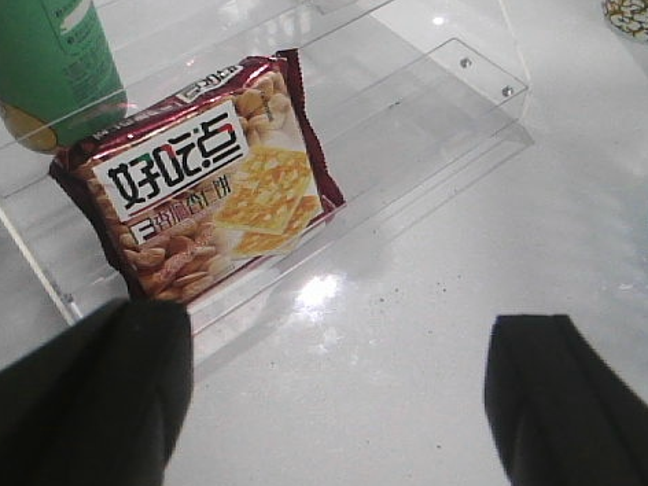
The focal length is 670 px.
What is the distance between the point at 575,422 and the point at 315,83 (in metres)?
0.485

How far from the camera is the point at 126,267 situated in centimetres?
37.0

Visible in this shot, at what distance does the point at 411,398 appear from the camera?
386mm

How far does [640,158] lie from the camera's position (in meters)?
0.482

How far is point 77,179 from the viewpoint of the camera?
0.335m

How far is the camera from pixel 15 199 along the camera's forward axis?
48.5 centimetres

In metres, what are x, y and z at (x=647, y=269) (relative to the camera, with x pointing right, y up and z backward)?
(0.207, -0.017, -0.428)

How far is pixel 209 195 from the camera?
0.374 metres

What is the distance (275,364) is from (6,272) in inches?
7.52

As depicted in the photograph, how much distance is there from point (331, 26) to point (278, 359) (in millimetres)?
211

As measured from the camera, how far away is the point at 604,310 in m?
0.414

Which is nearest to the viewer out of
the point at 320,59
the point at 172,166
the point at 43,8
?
the point at 43,8

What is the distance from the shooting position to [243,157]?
377mm

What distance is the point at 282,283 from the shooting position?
433mm

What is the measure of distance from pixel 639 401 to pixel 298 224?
34.5cm

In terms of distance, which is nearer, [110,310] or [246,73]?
[110,310]

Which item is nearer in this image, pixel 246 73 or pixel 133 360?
pixel 133 360

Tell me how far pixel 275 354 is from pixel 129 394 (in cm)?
31.8

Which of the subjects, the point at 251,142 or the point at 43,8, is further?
the point at 251,142

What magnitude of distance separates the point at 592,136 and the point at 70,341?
47.3 cm

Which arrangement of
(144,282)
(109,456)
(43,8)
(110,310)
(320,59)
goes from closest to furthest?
(109,456) → (110,310) → (43,8) → (144,282) → (320,59)

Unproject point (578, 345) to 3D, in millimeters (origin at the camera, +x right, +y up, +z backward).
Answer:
(38, -15, -101)

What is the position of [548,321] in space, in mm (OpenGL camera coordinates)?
(36, -13, -108)
